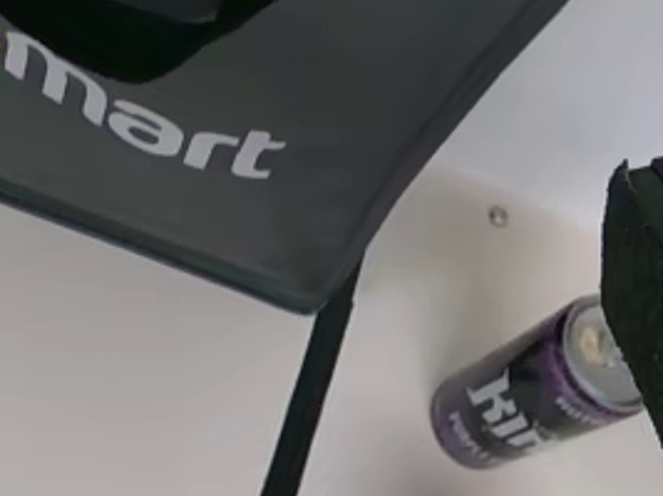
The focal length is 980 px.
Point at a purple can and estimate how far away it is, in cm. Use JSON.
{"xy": [557, 383], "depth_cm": 44.0}
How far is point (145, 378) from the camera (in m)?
0.522
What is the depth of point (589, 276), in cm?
64.2
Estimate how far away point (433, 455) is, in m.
0.552
